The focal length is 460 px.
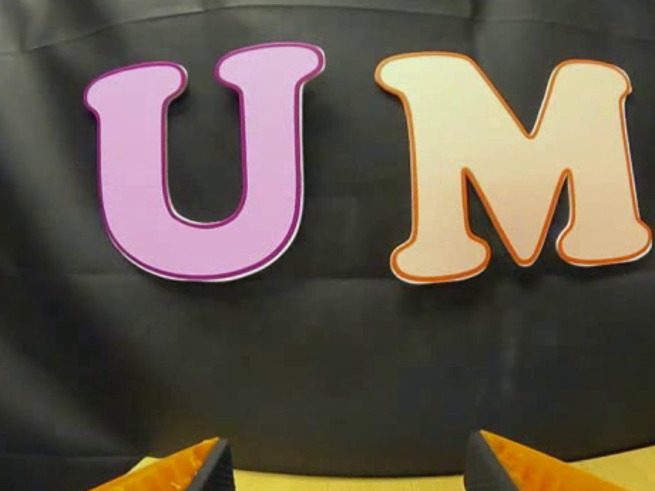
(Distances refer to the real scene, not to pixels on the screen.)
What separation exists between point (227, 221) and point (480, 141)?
30.4 cm

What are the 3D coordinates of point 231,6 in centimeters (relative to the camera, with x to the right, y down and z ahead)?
(-13.3, -36.3, 52.3)

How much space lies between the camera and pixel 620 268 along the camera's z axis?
1.501 feet

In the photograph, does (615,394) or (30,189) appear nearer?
(615,394)

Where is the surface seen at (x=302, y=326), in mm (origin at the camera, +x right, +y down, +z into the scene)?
(-29, 105, 510)

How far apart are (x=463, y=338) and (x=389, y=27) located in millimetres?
435

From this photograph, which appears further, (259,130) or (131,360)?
(131,360)

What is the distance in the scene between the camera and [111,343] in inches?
21.55

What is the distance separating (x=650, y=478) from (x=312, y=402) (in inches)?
18.23

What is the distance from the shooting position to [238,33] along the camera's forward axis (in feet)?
1.697

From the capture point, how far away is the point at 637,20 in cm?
45.8

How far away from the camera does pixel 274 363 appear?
51.9 cm

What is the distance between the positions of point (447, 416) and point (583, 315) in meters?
0.213

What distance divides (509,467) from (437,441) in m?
0.456

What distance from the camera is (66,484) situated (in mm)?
545

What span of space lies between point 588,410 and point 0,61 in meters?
1.060

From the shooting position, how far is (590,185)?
0.461m

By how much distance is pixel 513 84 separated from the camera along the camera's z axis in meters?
0.484

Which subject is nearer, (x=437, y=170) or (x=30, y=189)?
(x=437, y=170)

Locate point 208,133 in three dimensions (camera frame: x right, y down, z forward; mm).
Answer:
(-143, -152, 515)

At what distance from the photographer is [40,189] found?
541 millimetres
